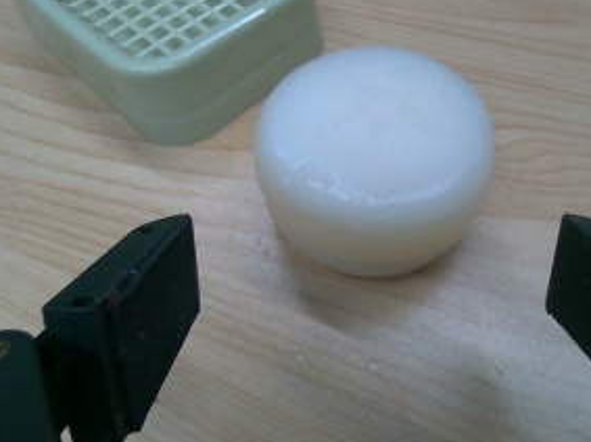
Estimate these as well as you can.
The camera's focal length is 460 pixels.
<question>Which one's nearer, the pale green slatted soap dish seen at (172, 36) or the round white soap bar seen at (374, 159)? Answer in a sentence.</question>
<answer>In this photo, of the pale green slatted soap dish seen at (172, 36) and the round white soap bar seen at (374, 159), the one closer to the camera is the round white soap bar.</answer>
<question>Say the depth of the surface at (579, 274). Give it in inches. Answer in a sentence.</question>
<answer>The camera is separated from the surface at (579, 274) by 3.2 inches.</answer>
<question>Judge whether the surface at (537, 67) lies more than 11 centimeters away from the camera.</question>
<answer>yes</answer>
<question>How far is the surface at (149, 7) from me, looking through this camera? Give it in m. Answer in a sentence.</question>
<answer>In this image, the depth of the surface at (149, 7) is roughly 0.195 meters.</answer>
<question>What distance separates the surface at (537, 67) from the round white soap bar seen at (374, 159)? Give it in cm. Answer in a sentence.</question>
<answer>The distance of the surface at (537, 67) from the round white soap bar seen at (374, 159) is about 10.9 centimeters.</answer>
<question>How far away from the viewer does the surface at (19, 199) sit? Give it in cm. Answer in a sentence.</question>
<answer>The camera is separated from the surface at (19, 199) by 16.5 centimeters.</answer>
